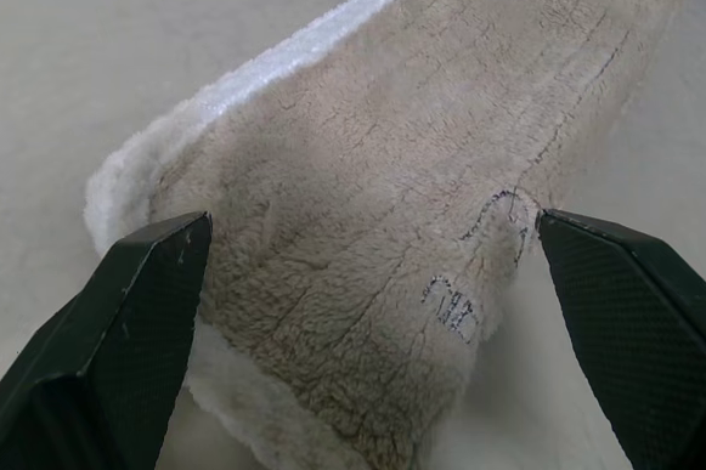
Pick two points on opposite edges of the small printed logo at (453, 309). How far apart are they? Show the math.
True size ≈ 1.3 cm
Edge pixels: (426, 286), (475, 328)
Apparent size = √((475 - 426)² + (328 - 286)²) = 65 px
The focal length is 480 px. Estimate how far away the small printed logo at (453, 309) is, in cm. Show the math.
Depth = focal length · true size / apparent size = 480 · 1.3 / 65 = 9.6 cm
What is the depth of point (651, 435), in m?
0.067
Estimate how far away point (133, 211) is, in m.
0.104
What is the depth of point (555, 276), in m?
0.093
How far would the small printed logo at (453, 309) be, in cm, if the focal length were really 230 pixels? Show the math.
Depth = focal length · true size / apparent size = 230 · 1.3 / 65 = 4.6 cm
